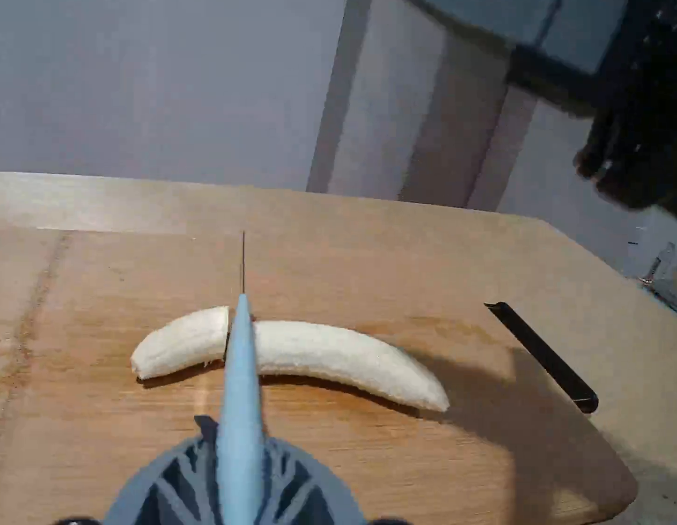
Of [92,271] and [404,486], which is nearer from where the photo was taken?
[404,486]

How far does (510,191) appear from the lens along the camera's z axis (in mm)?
1860

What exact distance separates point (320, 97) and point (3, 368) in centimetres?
139.8

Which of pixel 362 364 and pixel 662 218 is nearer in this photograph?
pixel 362 364

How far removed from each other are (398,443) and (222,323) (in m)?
0.106

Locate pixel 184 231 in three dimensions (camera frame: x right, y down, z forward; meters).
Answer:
(-0.137, -0.031, 0.402)

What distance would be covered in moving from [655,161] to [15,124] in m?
1.687

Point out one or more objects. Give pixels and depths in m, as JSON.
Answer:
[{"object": "cutting board", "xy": [401, 474], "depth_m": 0.203}, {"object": "knife", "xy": [243, 268], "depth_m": 0.331}, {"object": "banana", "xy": [295, 353], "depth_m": 0.230}]

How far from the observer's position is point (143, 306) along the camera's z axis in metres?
0.259

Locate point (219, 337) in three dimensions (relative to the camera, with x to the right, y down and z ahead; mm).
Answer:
(-59, 37, 223)

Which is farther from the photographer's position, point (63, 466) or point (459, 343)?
point (459, 343)

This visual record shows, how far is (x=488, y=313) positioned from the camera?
363mm

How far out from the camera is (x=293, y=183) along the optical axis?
156.6 centimetres

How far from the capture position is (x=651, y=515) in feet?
0.798

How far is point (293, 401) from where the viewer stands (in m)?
0.225

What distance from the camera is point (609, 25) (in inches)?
5.01

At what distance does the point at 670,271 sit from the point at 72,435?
7.105 feet

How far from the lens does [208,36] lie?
127.8 cm
